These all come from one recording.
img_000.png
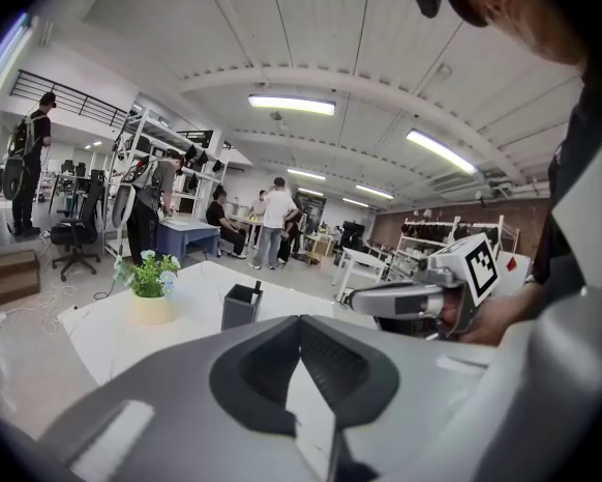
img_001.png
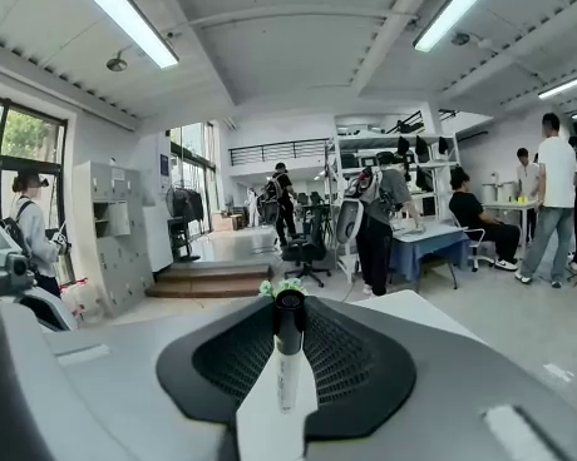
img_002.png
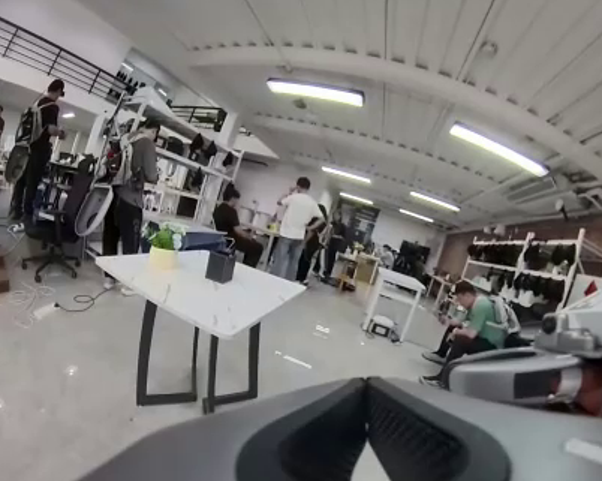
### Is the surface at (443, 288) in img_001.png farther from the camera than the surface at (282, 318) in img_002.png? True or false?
false

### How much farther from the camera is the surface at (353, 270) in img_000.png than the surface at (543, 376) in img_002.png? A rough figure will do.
7 ft

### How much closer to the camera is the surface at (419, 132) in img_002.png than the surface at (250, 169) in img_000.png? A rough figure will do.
6 ft

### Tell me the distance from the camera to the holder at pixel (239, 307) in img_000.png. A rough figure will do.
1 ft

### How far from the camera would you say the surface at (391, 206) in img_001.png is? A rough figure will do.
5 ft

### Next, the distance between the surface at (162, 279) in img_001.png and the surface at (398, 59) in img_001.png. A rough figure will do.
15 ft

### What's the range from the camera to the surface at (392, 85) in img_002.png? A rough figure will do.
7 ft

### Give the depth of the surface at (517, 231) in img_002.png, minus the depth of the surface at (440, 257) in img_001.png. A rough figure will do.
3 ft

